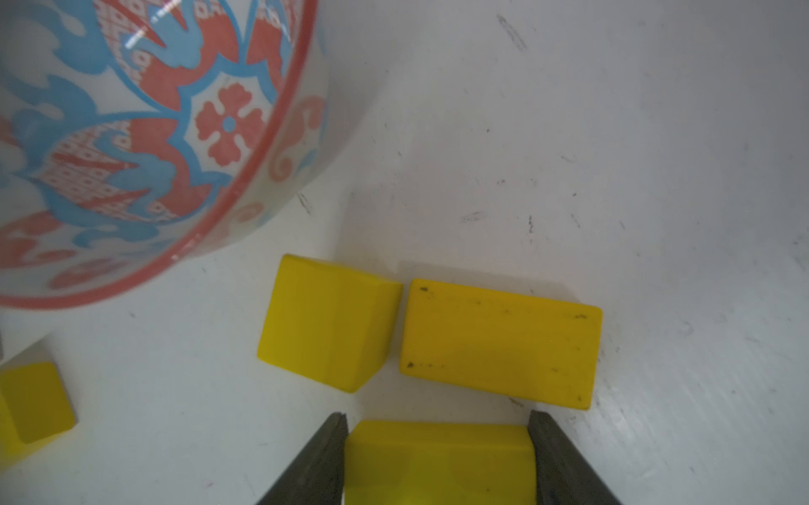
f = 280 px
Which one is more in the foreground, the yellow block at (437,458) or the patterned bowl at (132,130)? It's the yellow block.
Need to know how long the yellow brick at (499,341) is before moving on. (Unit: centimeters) Estimated 5.7cm.
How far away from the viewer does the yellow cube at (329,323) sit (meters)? Depth: 0.076m.
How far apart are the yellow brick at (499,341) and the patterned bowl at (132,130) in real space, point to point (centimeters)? Best guess: 14.8cm.
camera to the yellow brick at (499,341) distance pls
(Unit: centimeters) Maybe 8.5cm.
